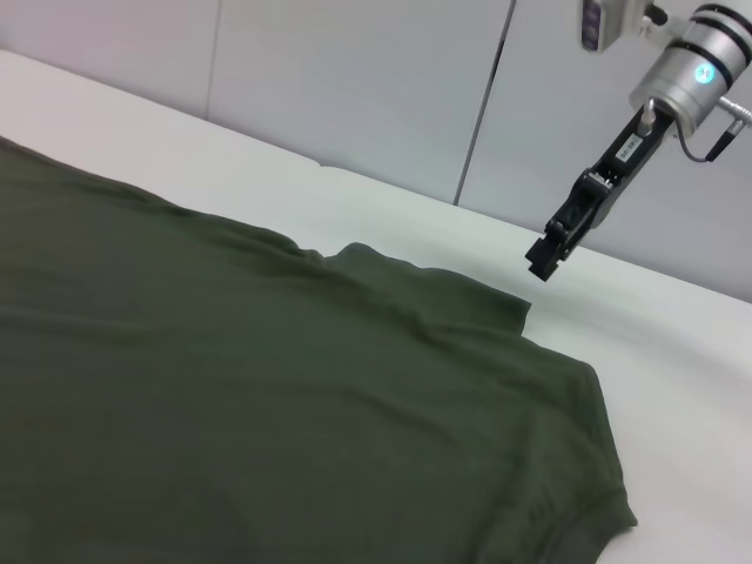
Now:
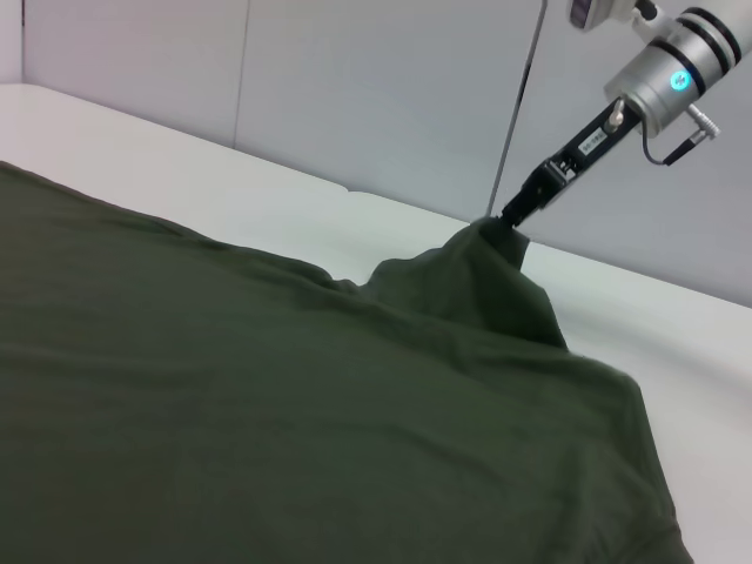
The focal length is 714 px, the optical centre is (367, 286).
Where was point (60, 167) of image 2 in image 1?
[26, 130]
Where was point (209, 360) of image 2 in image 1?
[170, 321]
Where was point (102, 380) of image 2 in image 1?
[60, 336]
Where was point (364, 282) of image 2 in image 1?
[332, 255]
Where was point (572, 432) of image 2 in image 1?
[527, 400]
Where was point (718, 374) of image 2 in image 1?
[673, 351]
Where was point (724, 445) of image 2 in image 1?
[674, 417]
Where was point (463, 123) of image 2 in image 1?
[436, 101]
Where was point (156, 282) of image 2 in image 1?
[120, 245]
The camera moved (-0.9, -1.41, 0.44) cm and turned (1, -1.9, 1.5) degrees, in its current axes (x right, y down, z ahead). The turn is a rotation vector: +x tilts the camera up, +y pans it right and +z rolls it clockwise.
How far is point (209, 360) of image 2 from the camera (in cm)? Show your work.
Match in image 1: (170, 321)
Lens distortion: small
Corrected for the turn = (170, 321) rotated by (-1, 1.9, -1.5) degrees = (196, 338)
Shift in y = 338 - 360 = -22 px
Pixels from centre = 338 - 286 = 52 px
Depth = (focal length * move down - pixels from centre * move ahead) / shift = (714 * (-1.41) - 52 * 0.44) / (-22) = (-1006.74 - 22.88) / (-22) = -1029.62 / (-22) = 46.8 cm
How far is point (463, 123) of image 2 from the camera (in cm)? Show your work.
Match in image 1: (436, 101)
Lens distortion: small
Corrected for the turn = (436, 101) rotated by (-1, 1.9, -1.5) degrees = (455, 112)
Shift in y = 112 - 123 = -11 px
Pixels from centre = 112 - 286 = -174 px
Depth = (focal length * move down - pixels from centre * move ahead) / shift = (714 * (-1.41) - (-174) * 0.44) / (-11) = (-1006.74 - (-76.56)) / (-11) = -930.18 / (-11) = 84.6 cm
